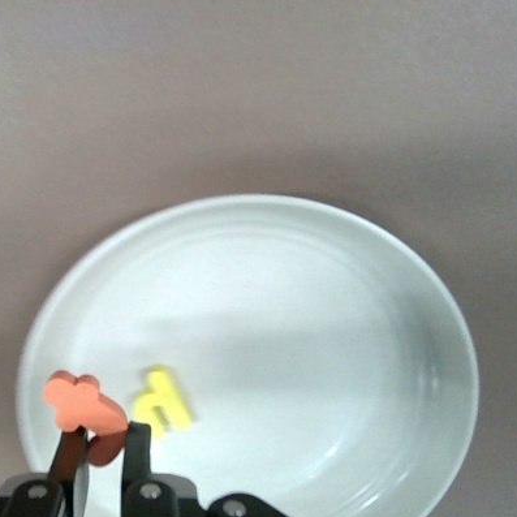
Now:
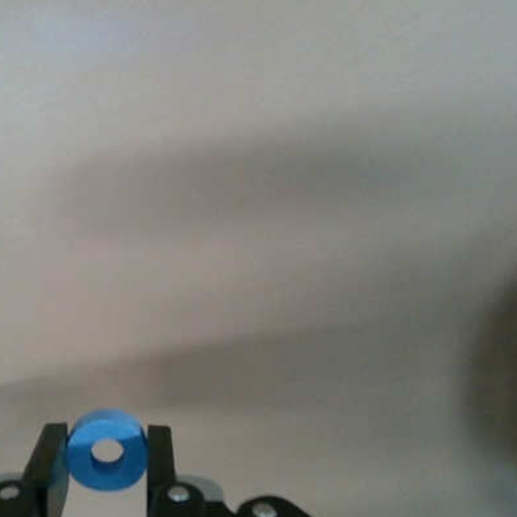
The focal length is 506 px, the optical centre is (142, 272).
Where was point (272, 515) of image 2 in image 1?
on the gripper
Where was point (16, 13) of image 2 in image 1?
out of view
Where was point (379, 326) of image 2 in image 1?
out of view
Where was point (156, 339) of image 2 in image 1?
out of view
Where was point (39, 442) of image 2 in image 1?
on the gripper
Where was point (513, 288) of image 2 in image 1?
[25, 319]
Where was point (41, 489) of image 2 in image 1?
on the gripper
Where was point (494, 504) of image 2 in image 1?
hidden
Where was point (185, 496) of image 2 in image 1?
on the gripper
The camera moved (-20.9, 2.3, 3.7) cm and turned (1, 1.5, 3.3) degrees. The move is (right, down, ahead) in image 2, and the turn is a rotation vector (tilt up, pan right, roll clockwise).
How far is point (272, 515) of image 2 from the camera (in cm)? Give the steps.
In image 1: it moves with the camera, so can't triangulate
Estimated depth ≈ 10.6 cm
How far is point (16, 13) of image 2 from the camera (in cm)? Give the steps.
In image 1: out of view, so can't triangulate
Estimated depth ≈ 17.6 cm
